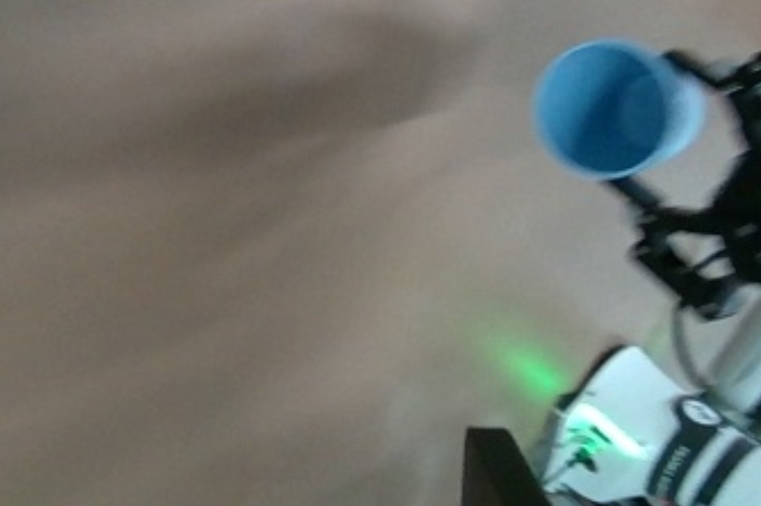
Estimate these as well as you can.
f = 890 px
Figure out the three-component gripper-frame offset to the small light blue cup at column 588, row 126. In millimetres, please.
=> 203 millimeters right, then 40 millimeters up, then 360 millimeters forward
